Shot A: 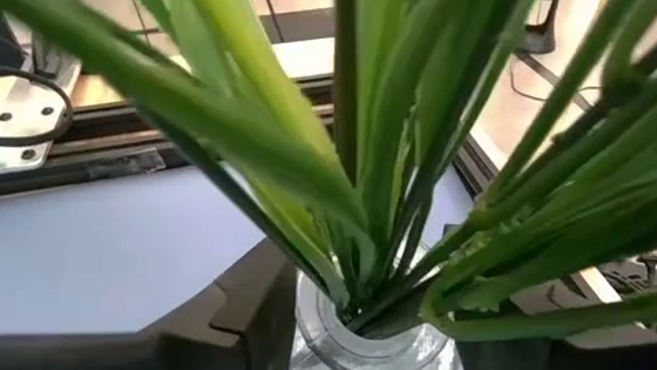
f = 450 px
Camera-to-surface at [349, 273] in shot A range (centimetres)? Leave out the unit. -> 8.3
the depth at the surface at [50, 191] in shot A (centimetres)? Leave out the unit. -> 29.4
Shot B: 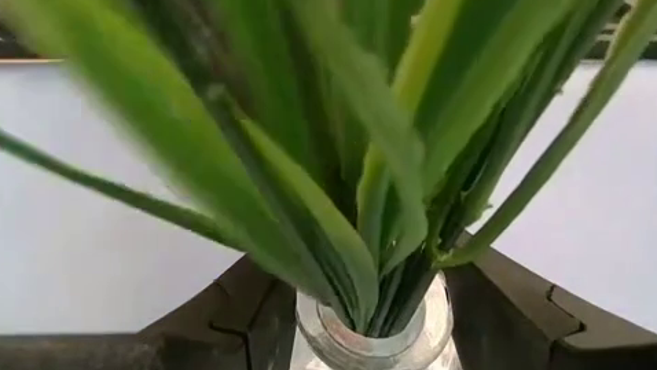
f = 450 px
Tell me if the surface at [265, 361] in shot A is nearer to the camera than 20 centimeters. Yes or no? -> yes
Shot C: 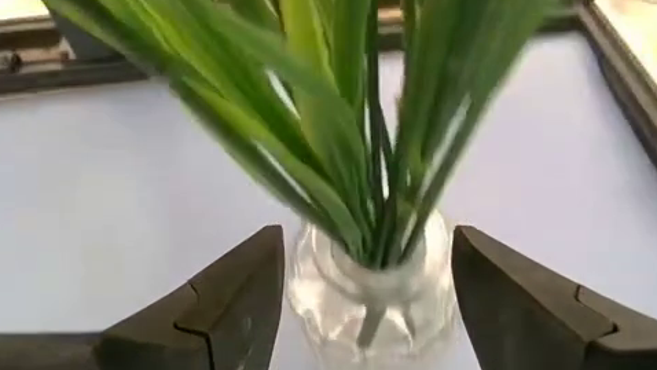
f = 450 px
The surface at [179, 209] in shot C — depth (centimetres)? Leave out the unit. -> 26.4
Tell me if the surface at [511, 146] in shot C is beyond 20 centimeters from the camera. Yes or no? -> yes
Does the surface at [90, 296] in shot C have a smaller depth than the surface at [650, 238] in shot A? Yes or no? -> no
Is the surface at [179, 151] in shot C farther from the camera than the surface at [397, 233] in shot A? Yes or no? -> yes
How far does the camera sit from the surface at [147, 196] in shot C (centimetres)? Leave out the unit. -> 27.1
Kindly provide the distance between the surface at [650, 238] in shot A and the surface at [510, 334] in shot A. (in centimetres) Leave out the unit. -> 2.5
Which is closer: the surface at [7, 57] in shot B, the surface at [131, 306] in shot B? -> surface at [131, 306] in shot B
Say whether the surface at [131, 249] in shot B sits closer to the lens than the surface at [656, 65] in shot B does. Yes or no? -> yes
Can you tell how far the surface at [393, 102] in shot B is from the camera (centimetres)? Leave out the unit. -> 6.0
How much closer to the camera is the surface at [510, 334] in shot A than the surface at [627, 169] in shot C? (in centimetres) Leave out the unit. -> 19.2
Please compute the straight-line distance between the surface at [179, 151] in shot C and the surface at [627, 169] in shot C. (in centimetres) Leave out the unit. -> 27.7
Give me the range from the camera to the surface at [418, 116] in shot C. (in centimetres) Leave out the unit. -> 8.8
